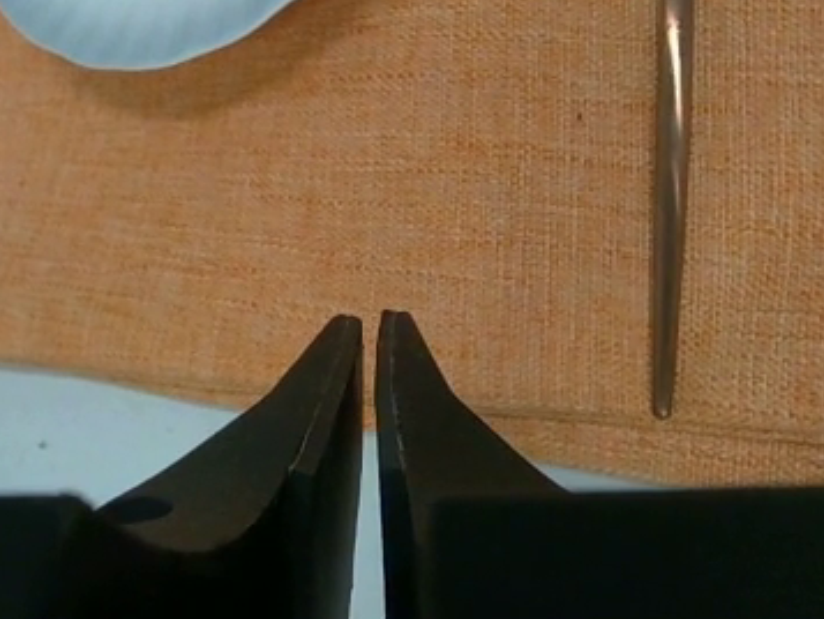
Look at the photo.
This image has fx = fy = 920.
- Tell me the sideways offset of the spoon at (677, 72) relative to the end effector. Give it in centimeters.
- The lateral offset of the spoon at (677, 72) from the gripper fingertips is 7 centimeters to the right.
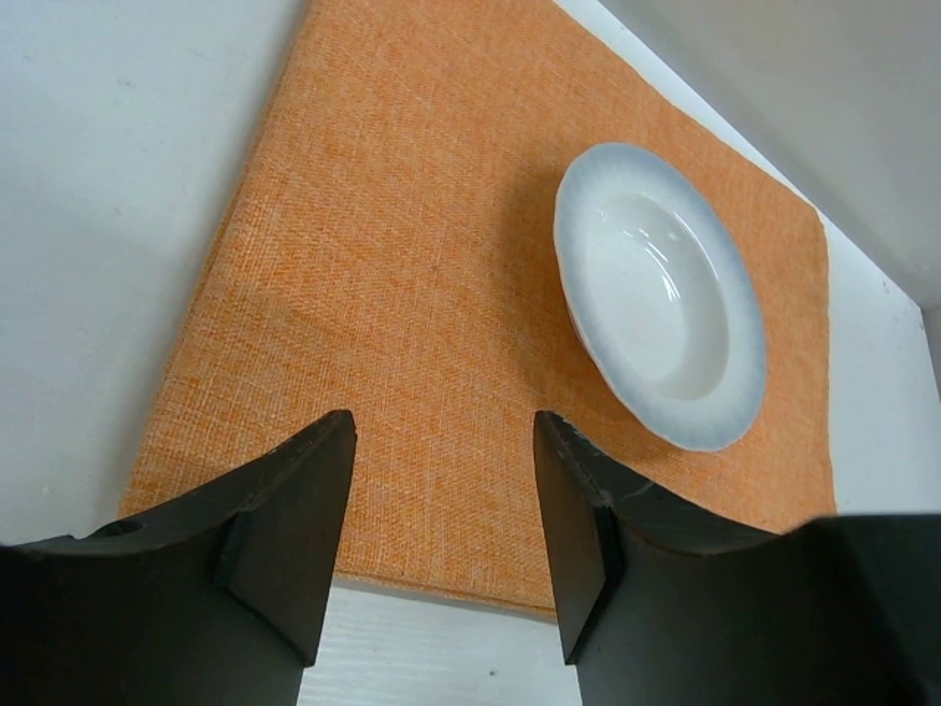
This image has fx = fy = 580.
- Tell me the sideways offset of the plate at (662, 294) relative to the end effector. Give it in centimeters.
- The lateral offset of the plate at (662, 294) from the gripper fingertips is 12 centimeters to the right.
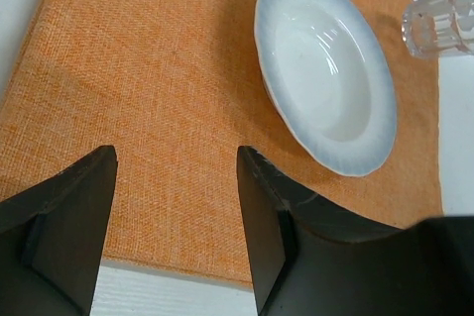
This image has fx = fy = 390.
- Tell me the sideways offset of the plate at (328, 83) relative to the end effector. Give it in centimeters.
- The lateral offset of the plate at (328, 83) from the gripper fingertips is 13 centimeters to the right.
